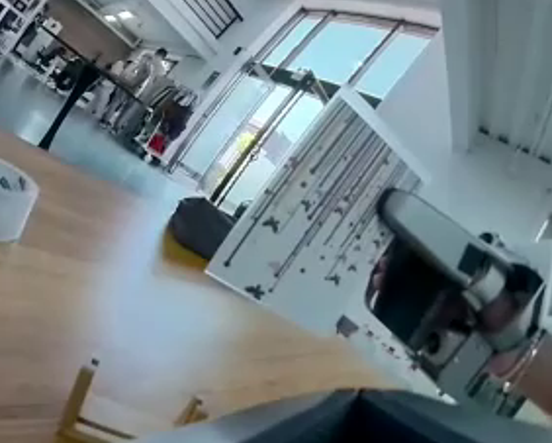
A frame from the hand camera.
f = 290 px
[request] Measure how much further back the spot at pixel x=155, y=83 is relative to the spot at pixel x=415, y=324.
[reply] roughly 4.56 meters
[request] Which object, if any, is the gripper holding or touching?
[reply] It isn't clear from this view whether the gripper is holding or touching anything.
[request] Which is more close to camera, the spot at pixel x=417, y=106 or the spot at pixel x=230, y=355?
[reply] the spot at pixel x=230, y=355
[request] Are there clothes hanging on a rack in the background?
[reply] Yes, clothes are hanging on a rack in the background.
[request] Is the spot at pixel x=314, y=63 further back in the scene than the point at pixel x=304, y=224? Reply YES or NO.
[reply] YES
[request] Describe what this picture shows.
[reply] A tilted view of a bright indoor space with a wooden surface, a white panel decorated with dark lines and butterfly shapes, tall windows, and a clothes rack in the background.
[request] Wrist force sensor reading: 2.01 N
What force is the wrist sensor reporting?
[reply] The wrist sensor is reporting 2.01 N.
